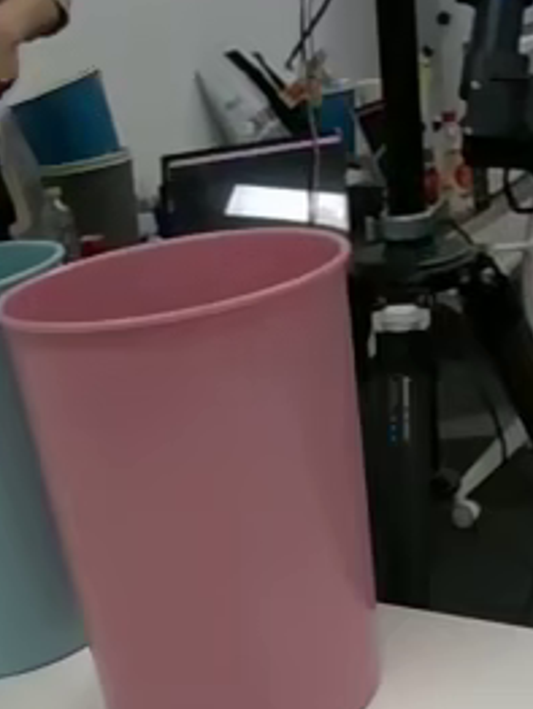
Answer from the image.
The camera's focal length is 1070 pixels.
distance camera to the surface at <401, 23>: 32.2 in
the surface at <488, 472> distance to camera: 93.6 in
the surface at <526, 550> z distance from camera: 83.4 in
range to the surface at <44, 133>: 75.1 in
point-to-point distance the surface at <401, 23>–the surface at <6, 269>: 14.6 in
